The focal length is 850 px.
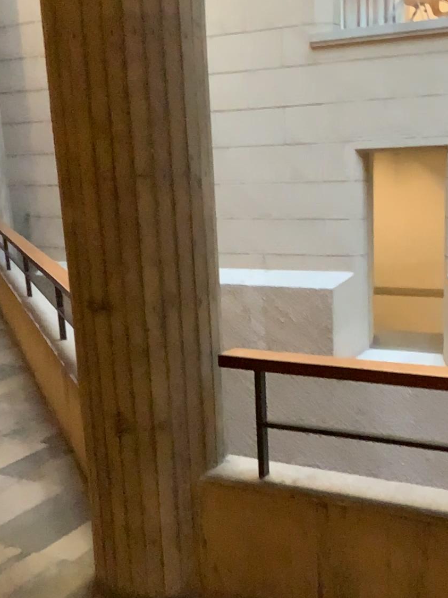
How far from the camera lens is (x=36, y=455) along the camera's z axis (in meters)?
4.55

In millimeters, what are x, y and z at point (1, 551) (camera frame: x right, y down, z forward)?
(-929, 1050, 3510)

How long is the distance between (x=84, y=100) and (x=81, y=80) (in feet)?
0.20

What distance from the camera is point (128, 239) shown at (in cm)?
283

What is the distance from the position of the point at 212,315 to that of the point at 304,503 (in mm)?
756

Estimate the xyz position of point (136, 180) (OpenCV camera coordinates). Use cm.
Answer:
(-28, -38, 278)

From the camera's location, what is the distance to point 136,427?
2.95m

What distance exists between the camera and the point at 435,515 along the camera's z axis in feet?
8.49

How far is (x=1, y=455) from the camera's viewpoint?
4.56 metres

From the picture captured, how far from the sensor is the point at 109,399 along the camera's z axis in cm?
298

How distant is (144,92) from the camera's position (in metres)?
2.73

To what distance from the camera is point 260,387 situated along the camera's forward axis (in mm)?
2975

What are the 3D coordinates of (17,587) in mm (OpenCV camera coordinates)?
(-791, 1100, 3212)

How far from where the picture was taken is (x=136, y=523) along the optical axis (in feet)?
9.87
